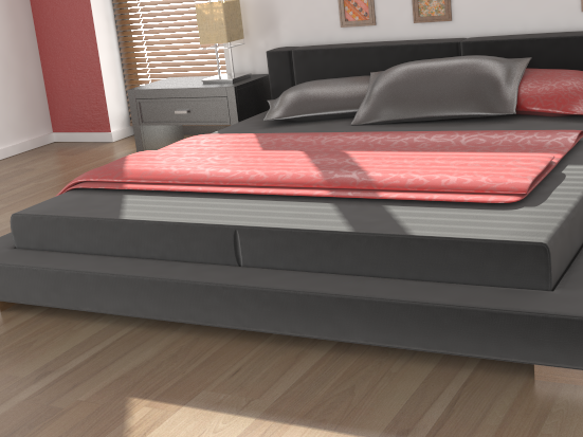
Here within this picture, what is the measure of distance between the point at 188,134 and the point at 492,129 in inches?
107

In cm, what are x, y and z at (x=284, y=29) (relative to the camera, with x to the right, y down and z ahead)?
(-4, -103, 510)

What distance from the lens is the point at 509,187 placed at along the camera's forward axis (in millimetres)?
2727

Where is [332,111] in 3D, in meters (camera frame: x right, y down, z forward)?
(0.19, -0.48, 4.21)

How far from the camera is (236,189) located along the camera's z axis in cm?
312

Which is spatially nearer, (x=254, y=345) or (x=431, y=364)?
(x=431, y=364)

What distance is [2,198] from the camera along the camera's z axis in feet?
15.8

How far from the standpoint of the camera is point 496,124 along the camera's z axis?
149 inches

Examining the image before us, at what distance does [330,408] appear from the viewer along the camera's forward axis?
2.29 metres

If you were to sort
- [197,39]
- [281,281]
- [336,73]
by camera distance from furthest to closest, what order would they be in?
[197,39] > [336,73] > [281,281]

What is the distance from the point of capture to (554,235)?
7.93ft

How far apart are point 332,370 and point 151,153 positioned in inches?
59.9

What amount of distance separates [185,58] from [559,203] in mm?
3571

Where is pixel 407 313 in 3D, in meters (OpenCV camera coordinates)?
(0.30, 0.24, 2.41)

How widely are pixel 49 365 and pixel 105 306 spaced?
0.28 metres

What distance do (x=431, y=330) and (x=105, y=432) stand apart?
2.77 feet

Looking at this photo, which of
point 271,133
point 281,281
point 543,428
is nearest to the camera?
point 543,428

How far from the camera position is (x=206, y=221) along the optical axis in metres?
2.86

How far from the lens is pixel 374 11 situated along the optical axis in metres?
4.81

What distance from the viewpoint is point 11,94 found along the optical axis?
5919 mm

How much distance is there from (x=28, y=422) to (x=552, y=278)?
4.52ft

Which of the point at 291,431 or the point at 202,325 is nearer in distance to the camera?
the point at 291,431

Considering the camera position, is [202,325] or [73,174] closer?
[202,325]
